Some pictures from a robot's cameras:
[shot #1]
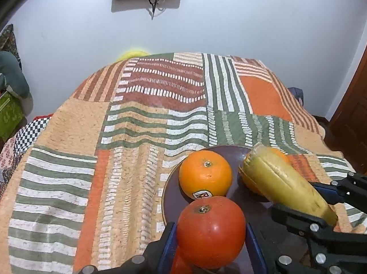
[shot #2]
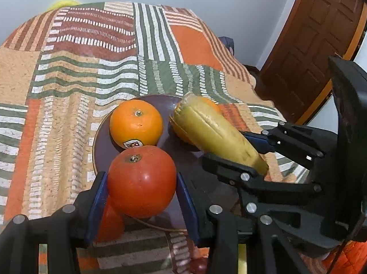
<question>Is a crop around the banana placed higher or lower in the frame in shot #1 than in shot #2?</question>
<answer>Lower.</answer>
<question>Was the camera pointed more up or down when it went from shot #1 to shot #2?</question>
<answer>Down.</answer>
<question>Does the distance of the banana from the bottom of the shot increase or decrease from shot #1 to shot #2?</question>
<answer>Increase.</answer>
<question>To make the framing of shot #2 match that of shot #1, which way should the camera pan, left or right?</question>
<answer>Left.</answer>
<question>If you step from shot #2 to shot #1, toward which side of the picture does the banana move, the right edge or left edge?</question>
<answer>Right edge.</answer>
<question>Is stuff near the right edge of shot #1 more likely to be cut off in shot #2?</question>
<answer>No.</answer>
